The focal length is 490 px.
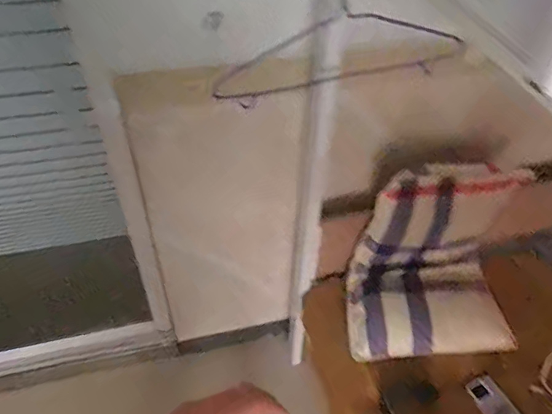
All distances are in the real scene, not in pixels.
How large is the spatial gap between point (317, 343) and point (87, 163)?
0.842 m

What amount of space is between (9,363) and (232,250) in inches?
33.08

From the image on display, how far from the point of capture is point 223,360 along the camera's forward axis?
1.762 m

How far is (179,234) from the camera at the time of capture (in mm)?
1465

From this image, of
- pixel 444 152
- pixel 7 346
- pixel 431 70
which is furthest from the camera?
pixel 7 346

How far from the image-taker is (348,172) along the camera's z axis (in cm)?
113.9

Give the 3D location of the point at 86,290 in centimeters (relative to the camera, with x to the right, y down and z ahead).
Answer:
(-60.4, 26.7, 155.3)

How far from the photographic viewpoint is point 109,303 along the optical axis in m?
1.608

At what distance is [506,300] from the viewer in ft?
4.335

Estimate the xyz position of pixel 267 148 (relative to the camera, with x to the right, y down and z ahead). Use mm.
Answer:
(-22, -151, 1269)

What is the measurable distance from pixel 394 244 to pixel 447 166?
0.238m

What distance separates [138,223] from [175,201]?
13.7cm

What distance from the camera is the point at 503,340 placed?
4.070 feet

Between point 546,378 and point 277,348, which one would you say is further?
point 277,348

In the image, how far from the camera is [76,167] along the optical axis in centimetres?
113.2

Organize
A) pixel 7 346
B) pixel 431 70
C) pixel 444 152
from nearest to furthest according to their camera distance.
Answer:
pixel 431 70 < pixel 444 152 < pixel 7 346

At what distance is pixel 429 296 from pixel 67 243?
98.9 centimetres

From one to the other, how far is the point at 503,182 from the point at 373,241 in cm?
36.2

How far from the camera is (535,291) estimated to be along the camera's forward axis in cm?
130.1

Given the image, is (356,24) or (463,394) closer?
(356,24)

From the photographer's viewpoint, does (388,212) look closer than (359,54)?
No

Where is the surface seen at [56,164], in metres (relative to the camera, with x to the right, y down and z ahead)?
(-0.497, -0.095, 1.106)

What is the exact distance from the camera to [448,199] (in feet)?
4.044
